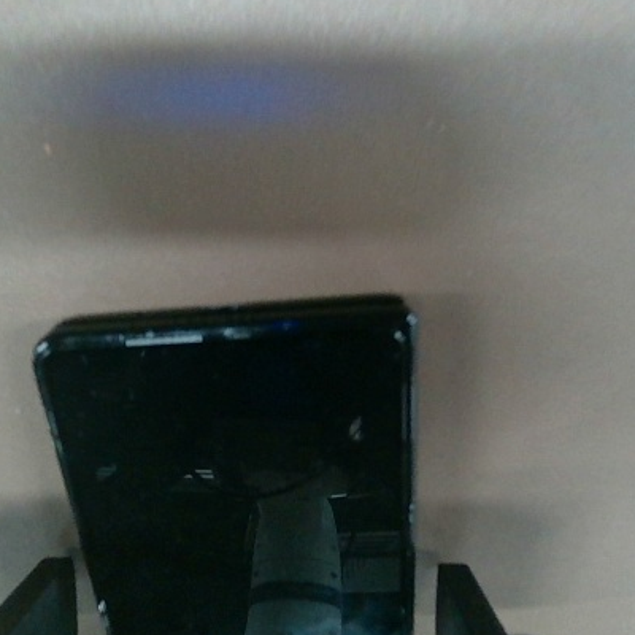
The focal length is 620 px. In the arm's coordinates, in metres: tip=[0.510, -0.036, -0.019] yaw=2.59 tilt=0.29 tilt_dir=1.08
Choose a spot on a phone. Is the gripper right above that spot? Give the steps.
Phone: pixel (232, 442)
Spot straight below the gripper: (262, 576)
Gap right in the image ≈ -0.003 m
Gap up in the image ≈ 0.057 m
Image right, in the arm's axes = (cos(yaw), sin(yaw)) = (cos(2.59), sin(2.59)) = (-0.852, 0.524)
Image up, in the arm's axes = (-sin(yaw), cos(yaw)) = (-0.524, -0.852)
Move = gap right × image right + gap up × image up = -0.003 × (-0.852, 0.524) + 0.057 × (-0.524, -0.852) = (-0.027, -0.050) m
New position = tip + move = (0.510, -0.036) + (-0.027, -0.050) = (0.483, -0.086) m
Distance to move = √((-0.027)² + (-0.050)²) = 0.057 m
Lined up (within 0.02 m)? 0.057 ≥ 0.02, so no
